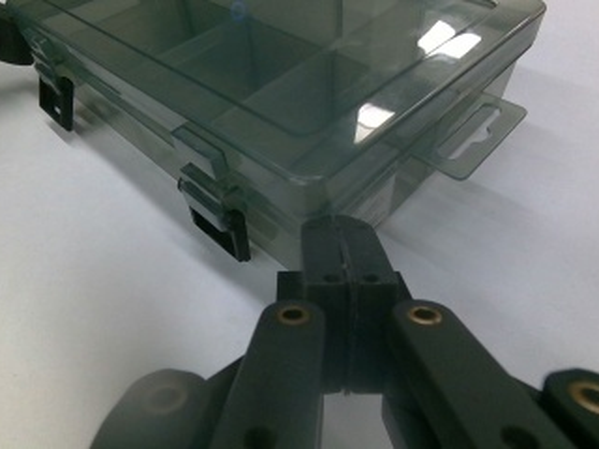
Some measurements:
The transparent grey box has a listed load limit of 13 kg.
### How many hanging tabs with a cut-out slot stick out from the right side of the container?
One

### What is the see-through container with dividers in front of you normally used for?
Sorting and storing small items

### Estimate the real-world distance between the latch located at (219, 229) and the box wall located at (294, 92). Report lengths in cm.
5cm.

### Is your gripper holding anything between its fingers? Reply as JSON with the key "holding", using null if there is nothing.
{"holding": null}

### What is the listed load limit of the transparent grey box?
The listed load limit of the transparent grey box is 13 kg.

